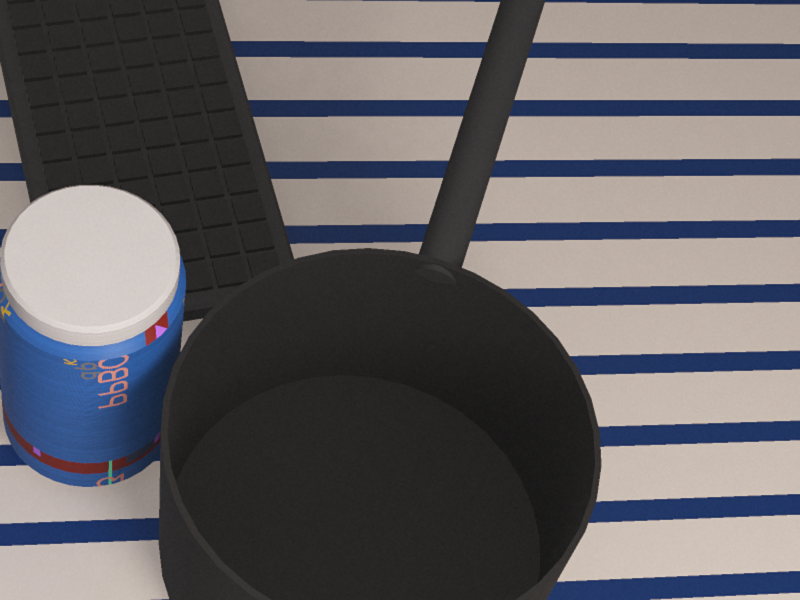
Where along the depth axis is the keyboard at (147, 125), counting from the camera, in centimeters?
Estimated at 106.6 centimetres.
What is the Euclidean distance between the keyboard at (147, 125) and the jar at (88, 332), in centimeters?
Estimated: 25.1 centimetres.
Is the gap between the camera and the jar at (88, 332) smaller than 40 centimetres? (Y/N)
N
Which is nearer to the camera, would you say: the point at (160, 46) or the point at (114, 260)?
The point at (114, 260) is closest.
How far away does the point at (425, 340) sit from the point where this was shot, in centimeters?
Somewhere near 97.7 centimetres.
